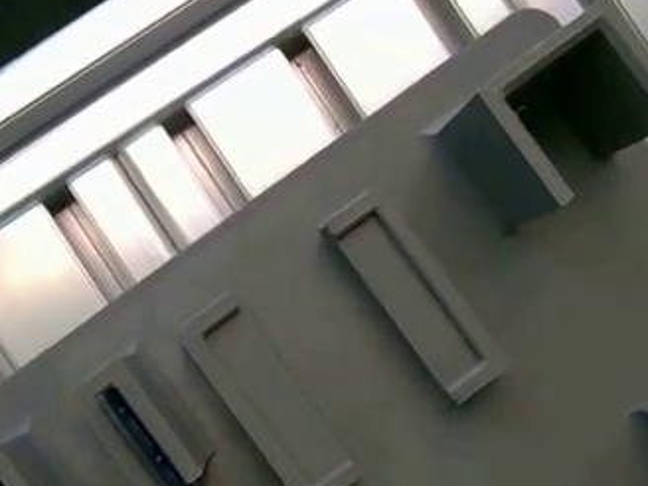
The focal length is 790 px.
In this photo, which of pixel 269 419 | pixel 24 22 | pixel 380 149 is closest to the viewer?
pixel 269 419

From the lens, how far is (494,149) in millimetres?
193

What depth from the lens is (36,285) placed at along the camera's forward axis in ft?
0.696

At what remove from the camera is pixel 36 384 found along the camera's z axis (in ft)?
0.668

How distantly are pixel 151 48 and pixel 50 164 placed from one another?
0.142 ft

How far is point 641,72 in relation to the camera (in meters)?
0.188

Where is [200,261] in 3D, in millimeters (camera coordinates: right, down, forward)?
(-34, 5, 211)

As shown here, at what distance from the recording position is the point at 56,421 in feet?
0.666

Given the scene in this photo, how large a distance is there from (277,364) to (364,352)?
25 mm

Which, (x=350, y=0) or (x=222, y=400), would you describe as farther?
(x=350, y=0)

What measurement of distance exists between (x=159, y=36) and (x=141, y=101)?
19 mm

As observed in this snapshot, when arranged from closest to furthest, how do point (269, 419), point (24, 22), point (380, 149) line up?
point (269, 419) < point (380, 149) < point (24, 22)

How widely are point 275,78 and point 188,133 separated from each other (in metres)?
0.029

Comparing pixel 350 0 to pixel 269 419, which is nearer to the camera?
pixel 269 419

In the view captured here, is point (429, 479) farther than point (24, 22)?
No

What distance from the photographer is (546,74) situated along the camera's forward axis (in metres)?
0.199

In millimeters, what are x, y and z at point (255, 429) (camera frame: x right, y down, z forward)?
(-17, 48, 196)

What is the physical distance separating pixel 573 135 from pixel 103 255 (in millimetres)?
134

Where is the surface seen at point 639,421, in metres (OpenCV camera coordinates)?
(0.086, 0.049, 0.217)

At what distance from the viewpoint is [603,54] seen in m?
0.193

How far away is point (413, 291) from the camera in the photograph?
20.6 cm

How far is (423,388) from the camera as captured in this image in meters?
0.212
